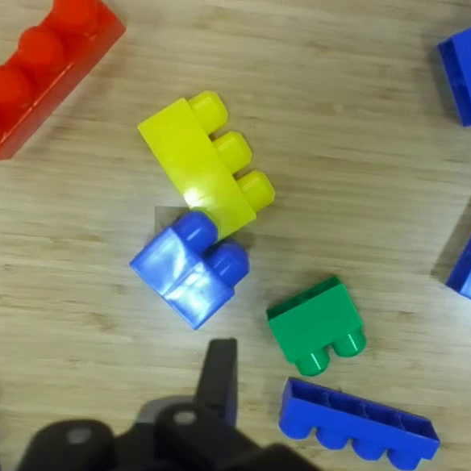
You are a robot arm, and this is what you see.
Operator: Planning a pinch grasp: is the blue four-stud brick seen at column 359, row 420 narrower than the 6.3 centimeters finger gap? Return a boolean.
Robot: true
Operator: From where the camera stands, is the green two-stud brick seen at column 318, row 323 or the red brick seen at column 30, row 80 closer? Tell me briefly.
Robot: The red brick is closer to the camera.
Operator: What's the end-to-end length of the blue four-stud brick seen at column 359, row 420? Tell me briefly.
Robot: That's around 12.9 centimeters.
Operator: Compute the depth of the yellow brick seen at column 202, row 165 in camera coordinates. Tell me briefly.
Robot: It's 39.8 centimeters away.
Operator: Find the distance between the blue four-stud brick seen at column 359, row 420 and the camera. Tell me briefly.
Robot: Approximately 45.5 centimeters.
